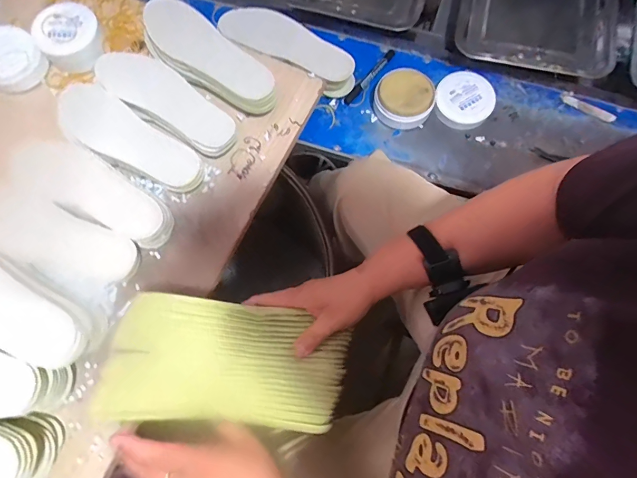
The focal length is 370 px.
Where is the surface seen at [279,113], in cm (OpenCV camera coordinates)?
(-6.5, -21.1, 63.2)

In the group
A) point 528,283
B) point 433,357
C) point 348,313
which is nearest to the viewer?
point 528,283

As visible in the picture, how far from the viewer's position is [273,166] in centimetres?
60.4

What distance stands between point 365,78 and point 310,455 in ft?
2.15

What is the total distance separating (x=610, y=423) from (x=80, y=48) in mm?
788

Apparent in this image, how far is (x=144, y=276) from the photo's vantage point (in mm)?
550

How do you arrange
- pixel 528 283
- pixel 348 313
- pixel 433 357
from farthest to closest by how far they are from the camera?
pixel 348 313
pixel 433 357
pixel 528 283

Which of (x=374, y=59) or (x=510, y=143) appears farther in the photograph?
(x=374, y=59)

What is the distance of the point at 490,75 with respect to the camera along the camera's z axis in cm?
69.1

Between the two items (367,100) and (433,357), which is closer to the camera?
(433,357)

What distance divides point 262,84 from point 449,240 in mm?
386

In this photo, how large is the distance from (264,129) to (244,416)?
435 millimetres

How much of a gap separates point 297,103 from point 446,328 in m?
0.47

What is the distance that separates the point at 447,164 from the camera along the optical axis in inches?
25.26

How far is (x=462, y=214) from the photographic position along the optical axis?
1.369 ft

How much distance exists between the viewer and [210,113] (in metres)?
0.59

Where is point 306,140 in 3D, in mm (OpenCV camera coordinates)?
(-22, -175, 663)

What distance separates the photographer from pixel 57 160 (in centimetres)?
53.5

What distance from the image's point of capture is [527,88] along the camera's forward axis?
703mm

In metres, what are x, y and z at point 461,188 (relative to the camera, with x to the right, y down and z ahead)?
(0.244, -0.086, 0.638)

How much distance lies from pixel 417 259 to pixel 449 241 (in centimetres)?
4.8

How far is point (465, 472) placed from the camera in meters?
0.23

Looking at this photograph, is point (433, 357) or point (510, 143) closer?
point (433, 357)
